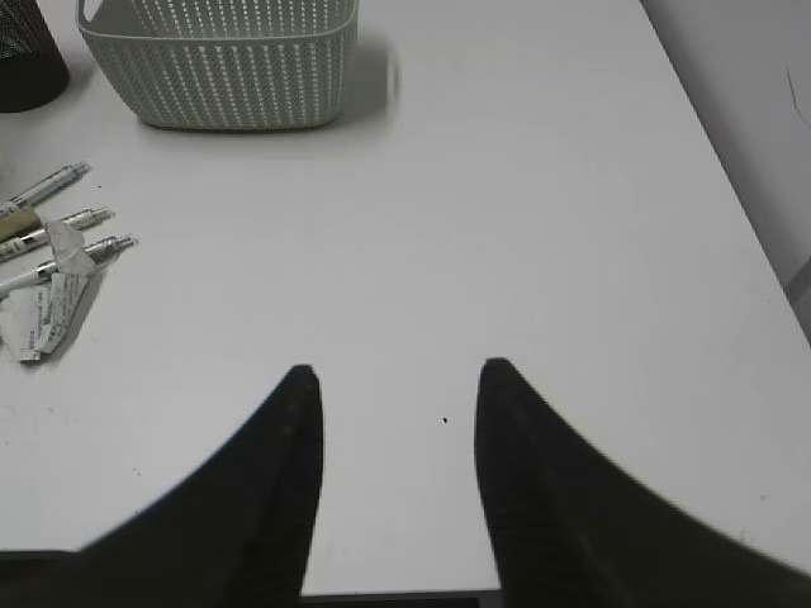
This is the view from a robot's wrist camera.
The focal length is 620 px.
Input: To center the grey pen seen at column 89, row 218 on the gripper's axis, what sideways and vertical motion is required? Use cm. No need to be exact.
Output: 22 cm to the left; 7 cm down
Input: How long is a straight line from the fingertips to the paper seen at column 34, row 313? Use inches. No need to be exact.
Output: 15 in
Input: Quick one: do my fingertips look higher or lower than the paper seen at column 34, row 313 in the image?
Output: lower
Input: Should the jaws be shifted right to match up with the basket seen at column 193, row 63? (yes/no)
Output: no
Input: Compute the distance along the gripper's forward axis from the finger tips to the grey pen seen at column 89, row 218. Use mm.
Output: 336 mm
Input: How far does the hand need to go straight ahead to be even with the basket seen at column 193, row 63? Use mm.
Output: 382 mm
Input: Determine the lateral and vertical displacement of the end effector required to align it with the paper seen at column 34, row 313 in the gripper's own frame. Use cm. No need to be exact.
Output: 23 cm to the left; 11 cm down
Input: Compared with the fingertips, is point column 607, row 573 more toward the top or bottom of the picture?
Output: bottom
